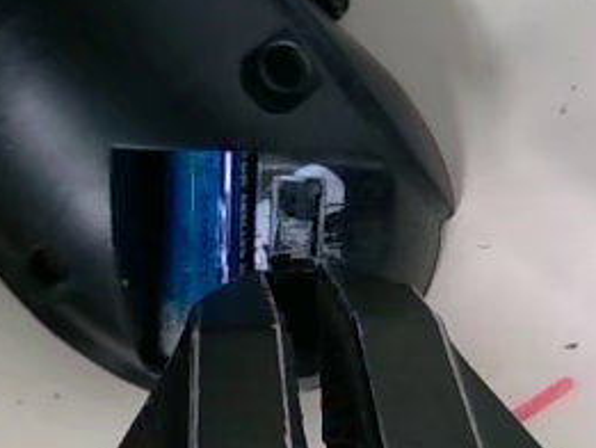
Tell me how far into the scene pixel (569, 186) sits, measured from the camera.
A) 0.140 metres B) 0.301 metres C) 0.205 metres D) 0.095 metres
A
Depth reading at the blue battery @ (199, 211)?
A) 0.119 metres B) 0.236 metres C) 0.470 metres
A
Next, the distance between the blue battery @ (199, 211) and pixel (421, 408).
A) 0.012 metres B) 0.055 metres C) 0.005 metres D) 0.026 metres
B
